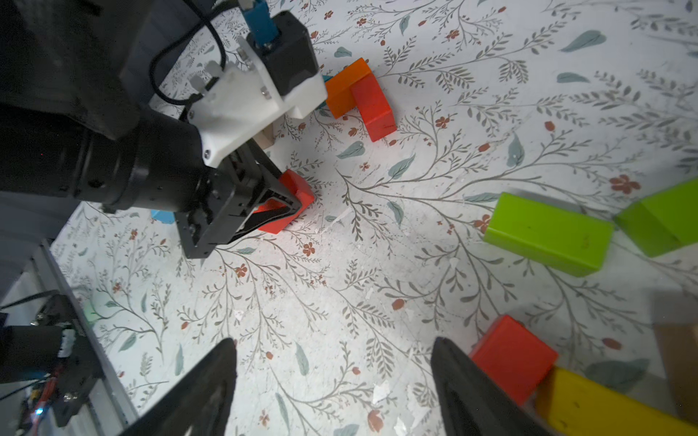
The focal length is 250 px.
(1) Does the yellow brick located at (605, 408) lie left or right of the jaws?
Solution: right
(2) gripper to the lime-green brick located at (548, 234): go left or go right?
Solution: right
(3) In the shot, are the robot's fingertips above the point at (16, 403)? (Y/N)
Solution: Y
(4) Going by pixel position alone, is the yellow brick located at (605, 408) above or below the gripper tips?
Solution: below
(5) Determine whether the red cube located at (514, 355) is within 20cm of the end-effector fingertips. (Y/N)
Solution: Y
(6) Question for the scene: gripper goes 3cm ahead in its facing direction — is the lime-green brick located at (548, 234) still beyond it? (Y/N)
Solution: Y
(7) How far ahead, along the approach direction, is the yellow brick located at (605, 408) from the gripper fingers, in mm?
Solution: 8mm
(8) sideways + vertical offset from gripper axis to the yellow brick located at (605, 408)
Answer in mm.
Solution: right: 133mm and down: 49mm
